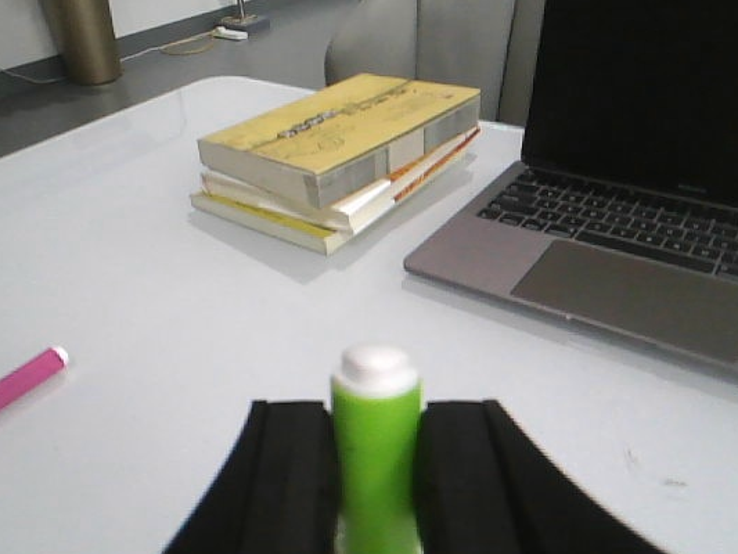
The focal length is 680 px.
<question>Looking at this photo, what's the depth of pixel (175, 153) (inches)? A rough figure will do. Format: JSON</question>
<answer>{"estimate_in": 28}</answer>
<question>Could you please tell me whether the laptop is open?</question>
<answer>Yes, it is open.</answer>
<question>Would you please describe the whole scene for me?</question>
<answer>A black gripper is holding a bright green object with a white end above a white table. On the table are a small stack of books, an open laptop with a dark screen, and a pink pen-like object at the left edge. Behind the table there is a grey seat, and a cable lies on the floor in the background.</answer>
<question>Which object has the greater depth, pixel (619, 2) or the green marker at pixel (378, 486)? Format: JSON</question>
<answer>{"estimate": "pixel (619, 2)"}</answer>
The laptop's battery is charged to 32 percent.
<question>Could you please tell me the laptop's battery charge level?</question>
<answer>32 percent</answer>
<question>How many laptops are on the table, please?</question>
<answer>There is one laptop on the table.</answer>
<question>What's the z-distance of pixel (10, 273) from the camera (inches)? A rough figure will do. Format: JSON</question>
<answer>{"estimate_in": 21}</answer>
